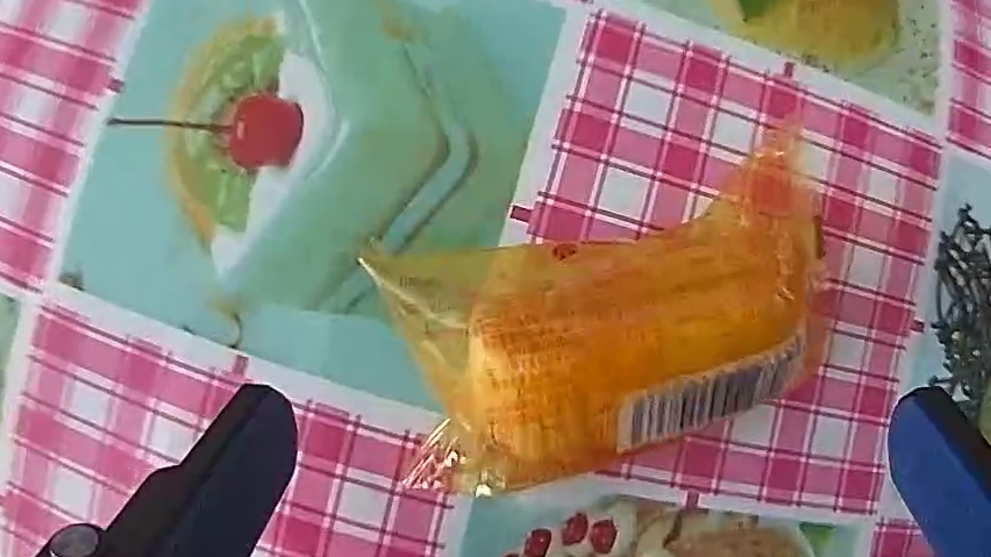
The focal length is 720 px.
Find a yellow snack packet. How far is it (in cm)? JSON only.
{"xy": [562, 358], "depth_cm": 13.6}
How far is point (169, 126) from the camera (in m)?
0.166
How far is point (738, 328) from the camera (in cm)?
14.4
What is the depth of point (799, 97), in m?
0.208
